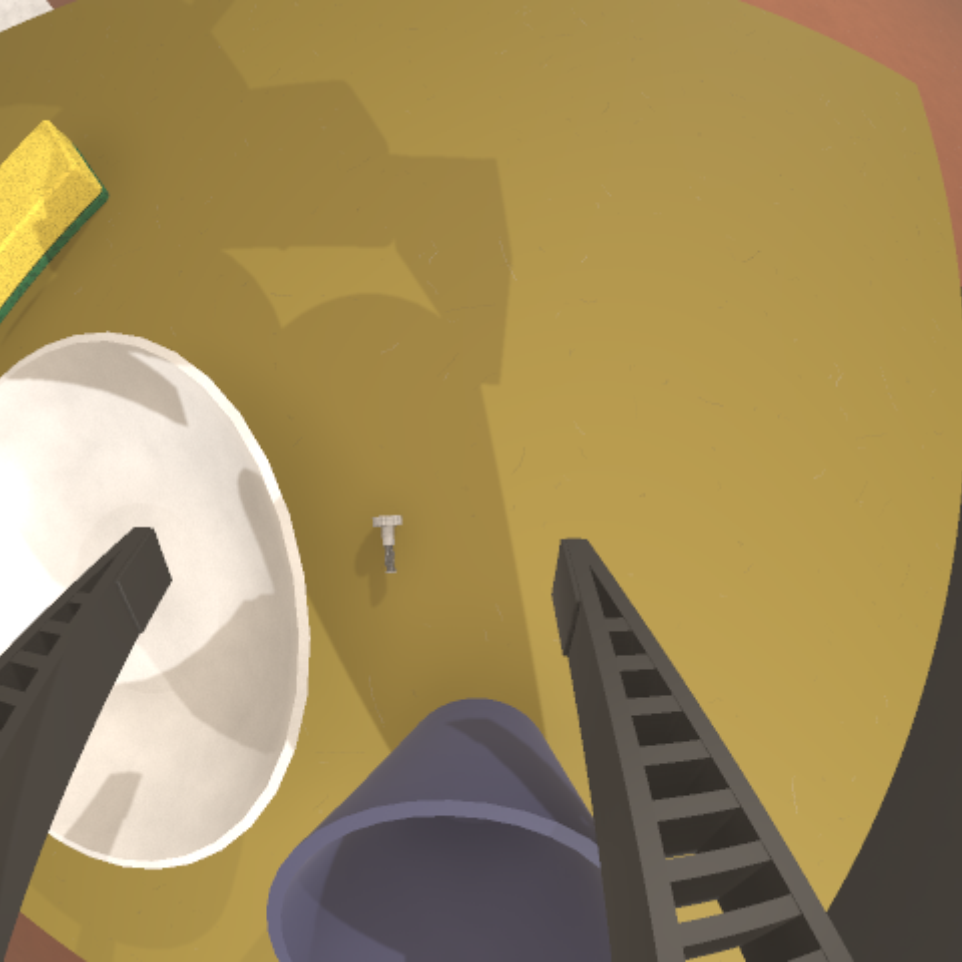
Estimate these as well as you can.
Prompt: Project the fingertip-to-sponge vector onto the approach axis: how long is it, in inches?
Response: 4.8 inches

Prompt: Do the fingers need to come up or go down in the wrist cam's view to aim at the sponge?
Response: up

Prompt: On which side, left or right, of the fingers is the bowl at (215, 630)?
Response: left

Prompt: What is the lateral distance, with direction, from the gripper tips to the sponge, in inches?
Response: 7.4 inches to the left

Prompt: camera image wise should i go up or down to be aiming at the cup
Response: down

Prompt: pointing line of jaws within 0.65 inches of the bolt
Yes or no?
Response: no

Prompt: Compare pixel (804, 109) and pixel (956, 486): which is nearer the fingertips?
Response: pixel (956, 486)

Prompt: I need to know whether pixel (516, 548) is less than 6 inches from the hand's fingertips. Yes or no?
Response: yes

